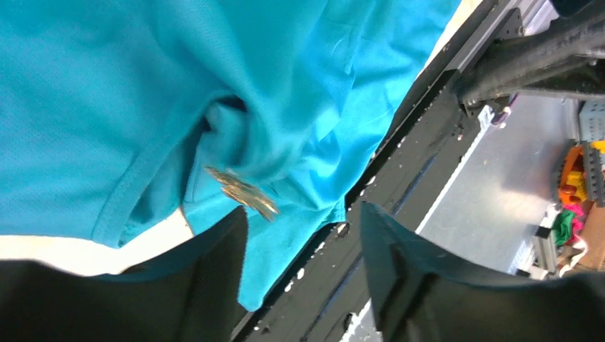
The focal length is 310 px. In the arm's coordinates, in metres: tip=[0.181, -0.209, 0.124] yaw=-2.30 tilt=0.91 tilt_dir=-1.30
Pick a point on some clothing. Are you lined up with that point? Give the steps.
Clothing: pixel (160, 88)
Going straight down, the gripper lands at: (228, 180)
Error right in the image ≈ -0.045 m
Error up in the image ≈ 0.064 m
Image right, in the arm's axes = (cos(yaw), sin(yaw)) = (cos(-2.30), sin(-2.30)) = (-0.666, -0.746)
Image up, in the arm's axes = (-sin(yaw), cos(yaw)) = (0.746, -0.666)
Move = error right × image right + error up × image up = -0.045 × (-0.666, -0.746) + 0.064 × (0.746, -0.666) = (0.078, -0.009) m
New position = tip + move = (0.181, -0.209) + (0.078, -0.009) = (0.259, -0.218) m
Length of the move = √(0.078² + (-0.009)²) = 0.079 m
Lined up (within 0.02 m)? 0.079 ≥ 0.02, so no
